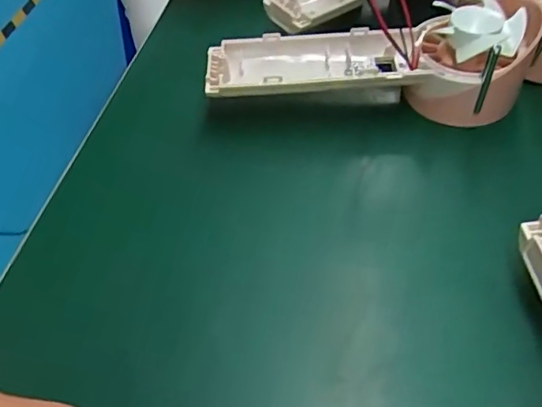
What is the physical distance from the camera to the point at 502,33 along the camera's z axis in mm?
271

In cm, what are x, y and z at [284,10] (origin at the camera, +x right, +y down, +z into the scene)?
(0.8, -12.0, 32.8)

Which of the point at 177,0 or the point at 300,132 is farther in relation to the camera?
the point at 177,0

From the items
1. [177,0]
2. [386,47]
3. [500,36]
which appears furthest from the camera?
[177,0]

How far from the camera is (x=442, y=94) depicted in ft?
0.92

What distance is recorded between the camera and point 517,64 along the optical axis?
0.27 m

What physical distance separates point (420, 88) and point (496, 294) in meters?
0.12

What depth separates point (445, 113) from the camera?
287 millimetres

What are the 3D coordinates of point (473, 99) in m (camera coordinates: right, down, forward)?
(0.106, -0.054, 0.277)

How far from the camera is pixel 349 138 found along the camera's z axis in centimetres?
31.7

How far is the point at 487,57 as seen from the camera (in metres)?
0.26

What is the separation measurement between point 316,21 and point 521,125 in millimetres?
137

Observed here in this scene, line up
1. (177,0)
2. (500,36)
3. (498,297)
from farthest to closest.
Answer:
(177,0) > (500,36) > (498,297)

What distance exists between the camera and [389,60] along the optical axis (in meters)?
0.30

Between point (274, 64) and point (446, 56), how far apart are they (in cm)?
9.6

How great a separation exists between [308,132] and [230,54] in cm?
6.6

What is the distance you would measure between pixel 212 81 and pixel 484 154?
6.00 inches

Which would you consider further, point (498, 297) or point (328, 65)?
point (328, 65)

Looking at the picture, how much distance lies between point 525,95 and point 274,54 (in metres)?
0.15

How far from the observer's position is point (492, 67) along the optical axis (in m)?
0.27

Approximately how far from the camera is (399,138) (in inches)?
12.00

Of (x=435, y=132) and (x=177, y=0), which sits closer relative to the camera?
(x=435, y=132)

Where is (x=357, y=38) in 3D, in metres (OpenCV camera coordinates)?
(0.050, -0.095, 0.304)
